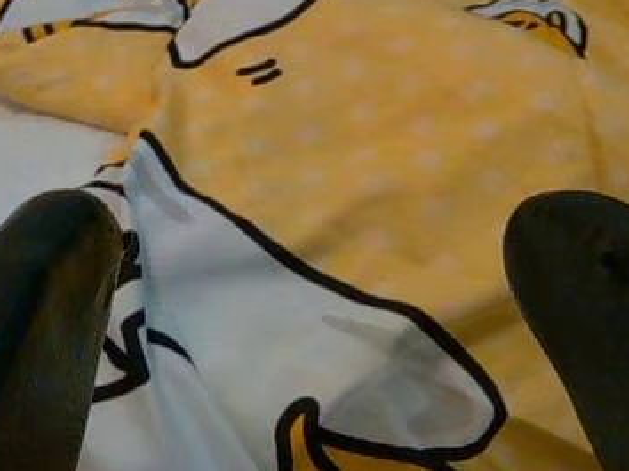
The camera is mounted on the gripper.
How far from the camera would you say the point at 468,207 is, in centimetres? 32 cm.
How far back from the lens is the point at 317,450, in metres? 0.28 m.
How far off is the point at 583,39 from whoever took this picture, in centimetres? 52 cm.
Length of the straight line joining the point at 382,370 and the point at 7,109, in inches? 11 in.
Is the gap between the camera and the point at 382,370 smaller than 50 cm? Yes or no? Yes.
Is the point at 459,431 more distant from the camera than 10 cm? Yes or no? Yes.
